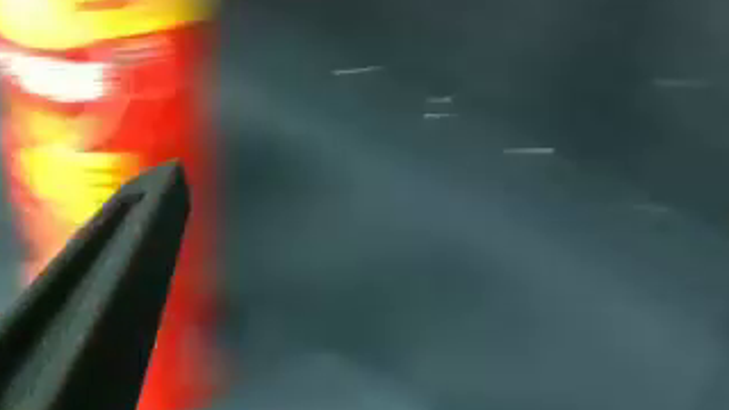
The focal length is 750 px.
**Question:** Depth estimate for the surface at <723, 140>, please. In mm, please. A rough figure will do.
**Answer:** 376

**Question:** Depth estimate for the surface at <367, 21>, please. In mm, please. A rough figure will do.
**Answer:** 477

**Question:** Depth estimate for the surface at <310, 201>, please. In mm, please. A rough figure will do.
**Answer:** 477

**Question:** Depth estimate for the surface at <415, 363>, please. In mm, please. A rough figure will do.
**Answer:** 384

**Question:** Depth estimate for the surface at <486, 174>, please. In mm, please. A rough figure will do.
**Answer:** 470

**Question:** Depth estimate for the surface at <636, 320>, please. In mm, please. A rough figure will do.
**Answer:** 425

